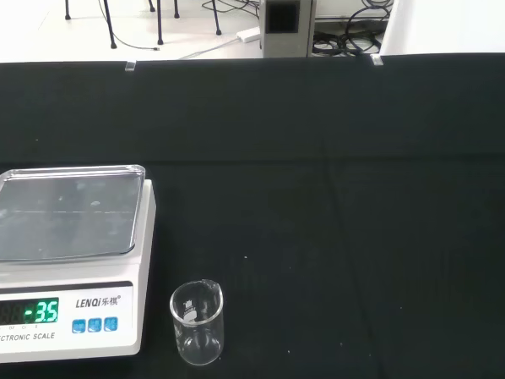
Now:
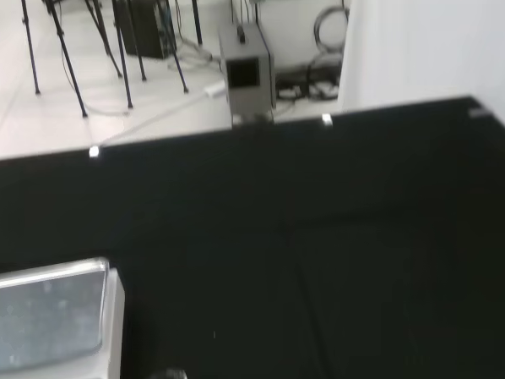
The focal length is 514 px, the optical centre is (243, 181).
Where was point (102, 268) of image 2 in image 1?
[138, 172]
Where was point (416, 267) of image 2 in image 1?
[465, 215]
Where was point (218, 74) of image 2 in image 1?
[253, 18]
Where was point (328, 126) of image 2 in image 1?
[377, 65]
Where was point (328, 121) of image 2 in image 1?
[378, 60]
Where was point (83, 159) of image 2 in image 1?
[119, 71]
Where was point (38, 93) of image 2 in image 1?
[68, 18]
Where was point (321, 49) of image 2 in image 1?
[364, 2]
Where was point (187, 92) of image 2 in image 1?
[219, 34]
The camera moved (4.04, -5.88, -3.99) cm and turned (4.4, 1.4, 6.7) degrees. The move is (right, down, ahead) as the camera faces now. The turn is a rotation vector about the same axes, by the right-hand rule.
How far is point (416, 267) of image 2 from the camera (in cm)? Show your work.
Match in image 1: (465, 215)
Lens distortion: small
Without the rotation = (465, 215) rotated by (-4.4, -1.4, -6.7) degrees = (456, 229)
Parallax in x = 456 − 416 = 40 px
Pixels from centre = 456 − 243 = 213 px
Depth = (focal length × move right − pixels from centre × move ahead) / parallax = (514 × 4.04 − 213 × (-3.99)) / 40 = (2076.56 − (-849.87)) / 40 = 2926.43 / 40 = 73.2 cm
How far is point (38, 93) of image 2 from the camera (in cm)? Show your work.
Match in image 1: (68, 18)
Lens distortion: small
Without the rotation = (68, 18) rotated by (-4.4, -1.4, -6.7) degrees = (42, 81)
Parallax in y = 81 − 93 = -12 px
Pixels from centre = 81 − 181 = -100 px
Depth = (focal length × move down − pixels from centre × move ahead) / parallax = (514 × (-5.88) − (-100) × (-3.99)) / (-12) = (-3022.32 − 399) / (-12) = -3421.32 / (-12) = 285.1 cm
